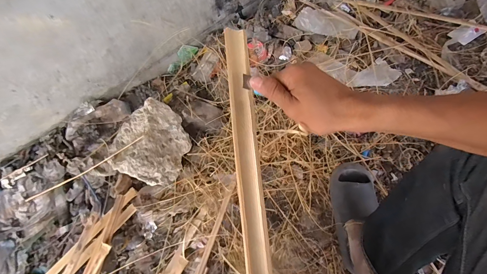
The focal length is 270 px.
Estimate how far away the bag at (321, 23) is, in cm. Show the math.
Opposite edges: (298, 13), (352, 39)
Real size ≈ 21.9 cm
Size in the image = √((352 - 298)² + (39 - 13)²) = 60 px
Distance from the camera = focal length × real size / size in the image = 270 × 21.9 / 60 = 98.5 cm
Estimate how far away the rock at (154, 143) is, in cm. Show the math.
Opposite edges: (167, 105), (131, 177)
Real size ≈ 23.3 cm
Size in the image = √((167 - 131)² + (177 - 105)²) = 80 px
Distance from the camera = focal length × real size / size in the image = 270 × 23.3 / 80 = 78.6 cm
